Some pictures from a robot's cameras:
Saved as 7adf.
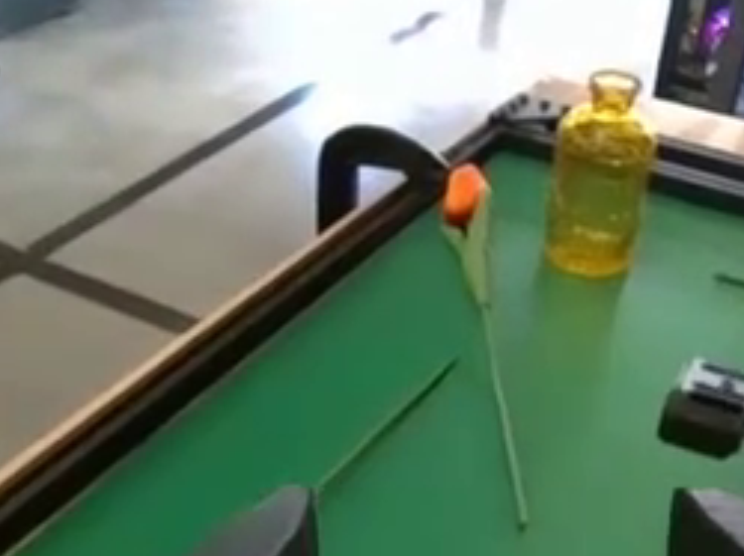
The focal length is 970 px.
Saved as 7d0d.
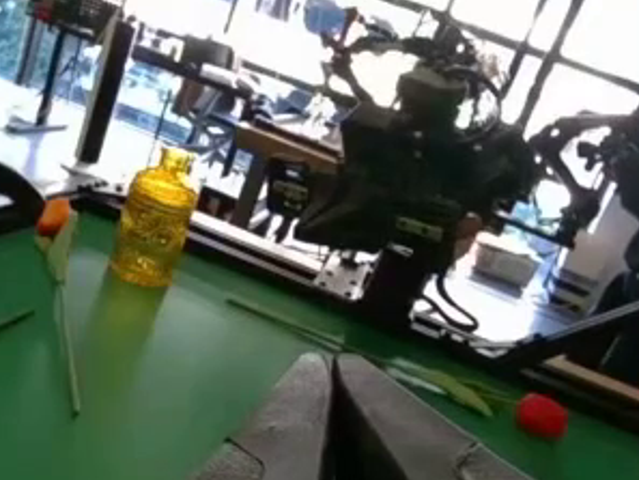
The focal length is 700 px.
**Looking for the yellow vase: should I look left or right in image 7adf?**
Right

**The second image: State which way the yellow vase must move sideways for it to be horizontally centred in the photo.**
Right

